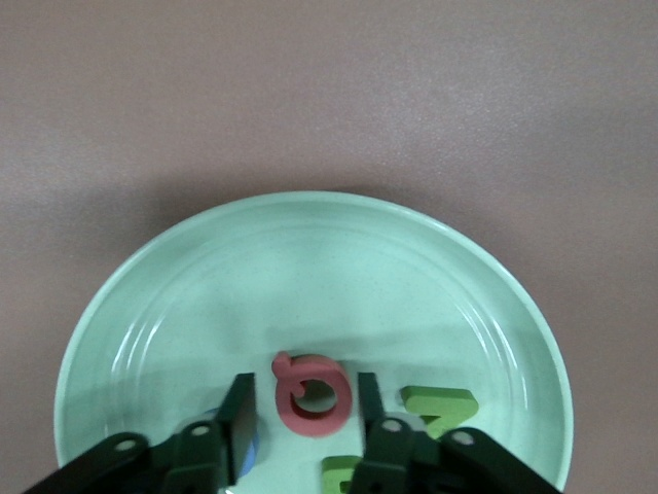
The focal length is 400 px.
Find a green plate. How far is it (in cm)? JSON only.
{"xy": [357, 280], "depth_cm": 16.1}
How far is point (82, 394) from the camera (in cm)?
15.3
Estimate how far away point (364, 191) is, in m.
0.158
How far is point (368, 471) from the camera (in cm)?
8.9
